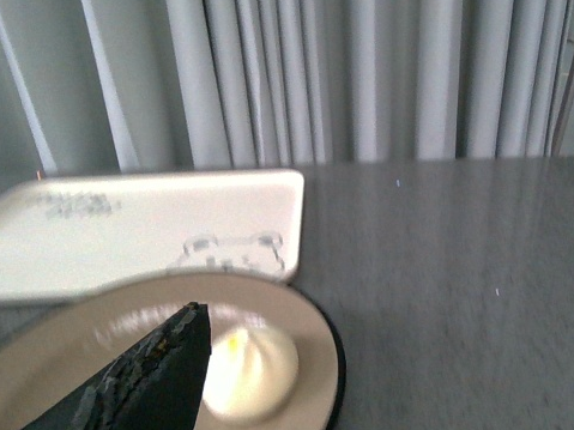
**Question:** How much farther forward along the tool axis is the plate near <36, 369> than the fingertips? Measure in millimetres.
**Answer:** About 144 mm.

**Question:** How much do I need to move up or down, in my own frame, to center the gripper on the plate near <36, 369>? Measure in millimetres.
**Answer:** Down: 181 mm.

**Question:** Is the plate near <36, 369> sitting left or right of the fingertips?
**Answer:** Left.

